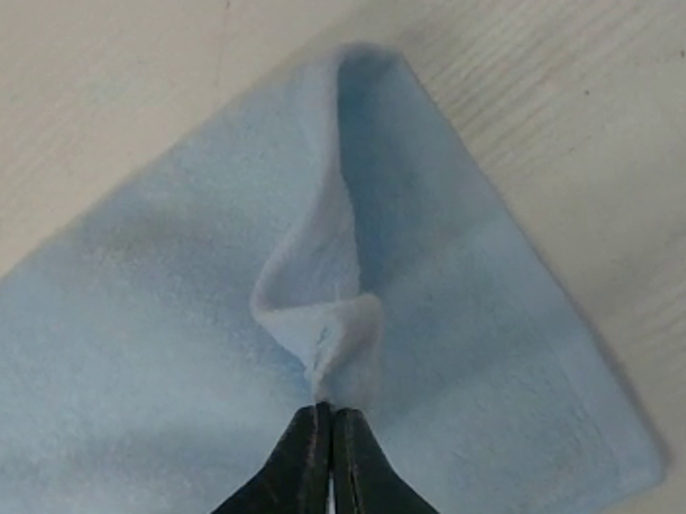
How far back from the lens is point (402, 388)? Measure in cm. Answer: 24.4 cm
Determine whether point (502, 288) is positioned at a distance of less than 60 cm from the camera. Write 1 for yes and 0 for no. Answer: 1
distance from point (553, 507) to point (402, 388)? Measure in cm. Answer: 6.1 cm
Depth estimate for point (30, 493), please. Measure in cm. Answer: 30.5 cm
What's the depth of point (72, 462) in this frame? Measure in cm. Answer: 29.6 cm
